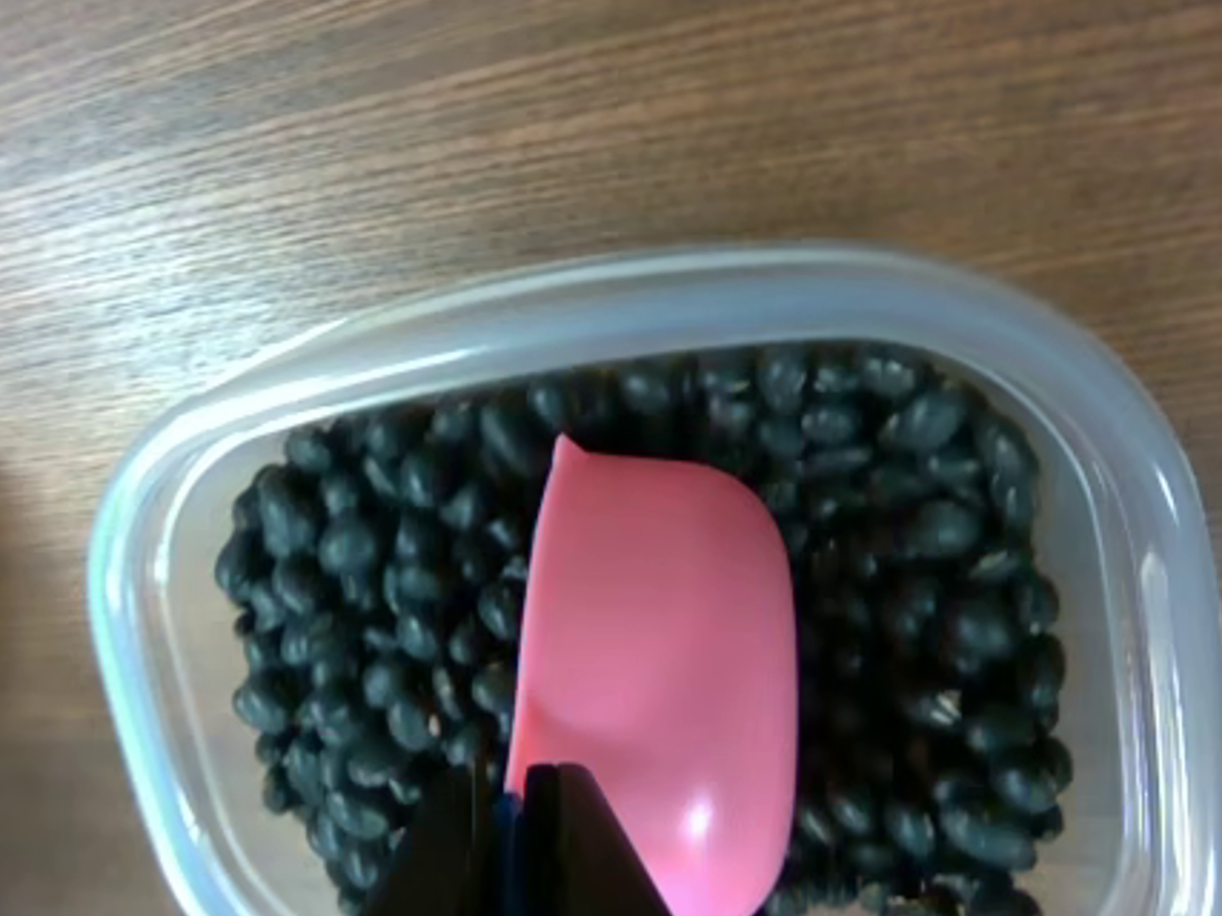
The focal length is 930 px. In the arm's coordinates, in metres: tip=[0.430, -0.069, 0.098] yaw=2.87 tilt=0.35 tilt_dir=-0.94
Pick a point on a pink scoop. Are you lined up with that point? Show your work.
Pink scoop: at (656, 699)
Where the gripper would land: (572, 701)
Error right in the picture ≈ 0.010 m
Error up in the picture ≈ 0.001 m
Picture right, in the arm's axes = (cos(yaw), sin(yaw)) = (cos(2.87), sin(2.87)) = (-0.963, 0.268)
Picture up, in the arm's axes = (-sin(yaw), cos(yaw)) = (-0.268, -0.963)
Move = error right × picture right + error up × picture up = 0.010 × (-0.963, 0.268) + 0.001 × (-0.268, -0.963) = (-0.010, 0.002) m
Target = tip + move = (0.430, -0.069) + (-0.010, 0.002) = (0.420, -0.067) m
Distance to move = √((-0.010)² + 0.002²) = 0.010 m
Lined up (within 0.02 m)? 0.010 < 0.02, so yes
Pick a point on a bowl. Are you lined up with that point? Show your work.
Bowl: at (1134, 877)
Where the gripper would land: (572, 701)
Error right in the picture ≈ 0.069 m
Error up in the picture ≈ -0.018 m
Picture right, in the arm's axes = (cos(yaw), sin(yaw)) = (cos(2.87), sin(2.87)) = (-0.963, 0.268)
Picture up, in the arm's axes = (-sin(yaw), cos(yaw)) = (-0.268, -0.963)
Move = error right × picture right + error up × picture up = 0.069 × (-0.963, 0.268) + (-0.018) × (-0.268, -0.963) = (-0.062, 0.036) m
Target = tip + move = (0.430, -0.069) + (-0.062, 0.036) = (0.368, -0.033) m
Distance to move = √((-0.062)² + 0.036²) = 0.072 m
Lined up (within 0.02 m)? 0.072 ≥ 0.02, so no
